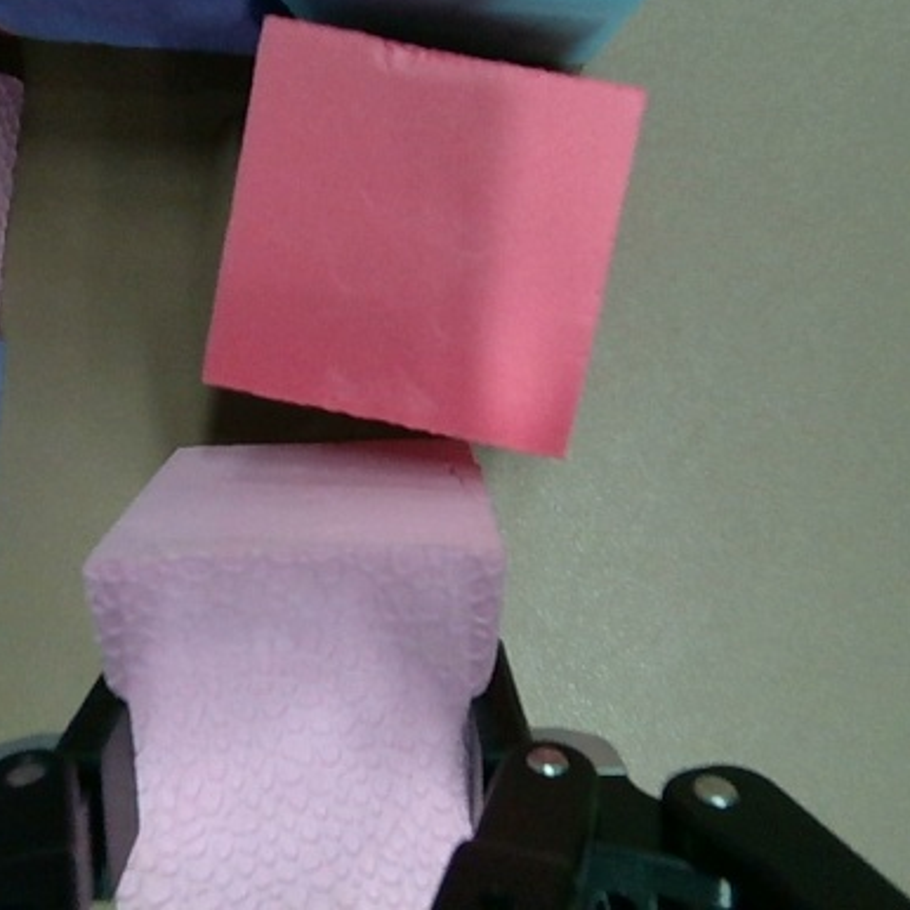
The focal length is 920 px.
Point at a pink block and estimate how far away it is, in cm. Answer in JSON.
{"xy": [295, 602], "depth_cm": 12.2}
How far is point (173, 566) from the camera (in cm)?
12.1
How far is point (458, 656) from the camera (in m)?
0.125
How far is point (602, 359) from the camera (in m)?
0.204
